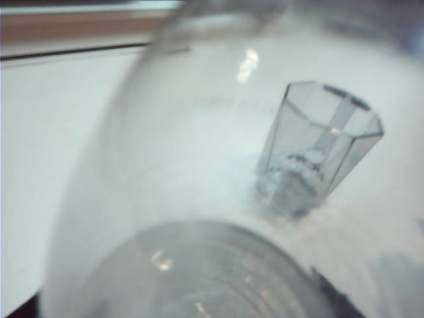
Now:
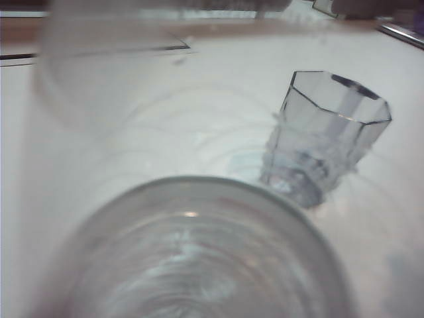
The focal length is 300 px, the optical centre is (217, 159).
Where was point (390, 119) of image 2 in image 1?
[381, 132]
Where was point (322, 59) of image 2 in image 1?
[321, 55]
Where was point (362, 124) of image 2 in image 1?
[352, 139]
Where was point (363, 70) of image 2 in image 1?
[362, 66]
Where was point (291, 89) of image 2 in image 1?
[285, 101]
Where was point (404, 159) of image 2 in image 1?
[398, 162]
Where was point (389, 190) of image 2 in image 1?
[381, 194]
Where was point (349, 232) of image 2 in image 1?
[339, 238]
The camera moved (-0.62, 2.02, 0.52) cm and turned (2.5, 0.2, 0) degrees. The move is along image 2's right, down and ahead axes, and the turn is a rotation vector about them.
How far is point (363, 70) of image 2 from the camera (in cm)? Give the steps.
In image 1: (362, 66)
Lens distortion: small
With the camera's turn undone = (362, 66) rotated by (-2.5, -0.2, 0) degrees = (359, 80)
Shift in y = 80 - 70 = 10 px
Pixels from centre = 80 - 159 = -79 px
Depth = (focal length * move down - pixels from centre * move ahead) / shift = (300 * 2.02 - (-79) * 0.52) / 10 = (606 - (-41.08)) / 10 = 647.08 / 10 = 64.7 cm
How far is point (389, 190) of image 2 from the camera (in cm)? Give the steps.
In image 1: (381, 194)
Lens distortion: small
With the camera's turn undone = (381, 194) rotated by (-2.5, -0.2, 0) degrees = (381, 207)
Shift in y = 207 - 190 = 17 px
Pixels from centre = 207 - 159 = 48 px
Depth = (focal length * move down - pixels from centre * move ahead) / shift = (300 * 2.02 - 48 * 0.52) / 17 = (606 - 24.96) / 17 = 581.04 / 17 = 34.2 cm
